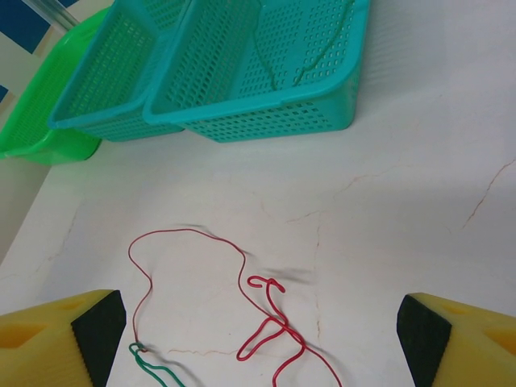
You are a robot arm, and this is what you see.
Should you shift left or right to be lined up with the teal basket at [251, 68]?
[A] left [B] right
[A] left
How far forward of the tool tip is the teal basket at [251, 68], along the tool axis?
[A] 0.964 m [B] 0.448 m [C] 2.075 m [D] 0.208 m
[B] 0.448 m
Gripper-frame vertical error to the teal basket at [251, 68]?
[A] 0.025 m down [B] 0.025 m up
[B] 0.025 m up
